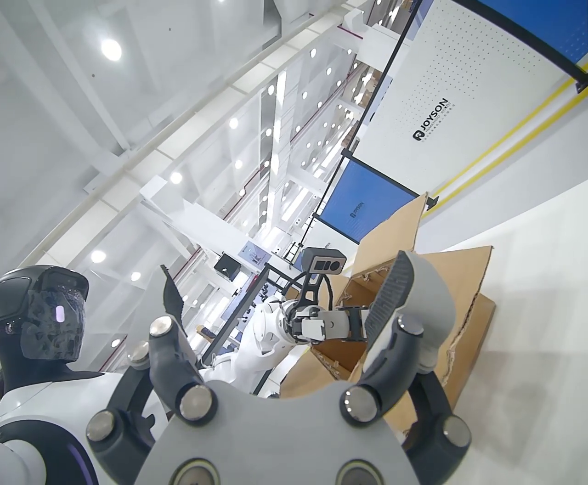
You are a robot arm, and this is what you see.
Query: what is distance between the spot at (494, 271) and the spot at (465, 345)
1) 0.28 metres 2) 0.05 metres 3) 0.16 metres 4) 0.09 metres
Result: 3
Query: Tell me the distance from the viewpoint to the spot at (414, 231).
1) 0.18 metres 2) 0.04 metres 3) 0.39 metres 4) 0.08 metres
Result: 3
Query: What's the depth to the spot at (453, 189)?
1) 3.13 metres 2) 2.12 metres
Result: 2
Query: Checking: how far is the spot at (477, 205) from my camera right now?
1) 0.30 metres 2) 1.68 metres 3) 0.53 metres 4) 0.94 metres
Result: 2
Query: What depth does the camera see the spot at (521, 145) at?
1) 1.49 metres 2) 0.88 metres
Result: 1
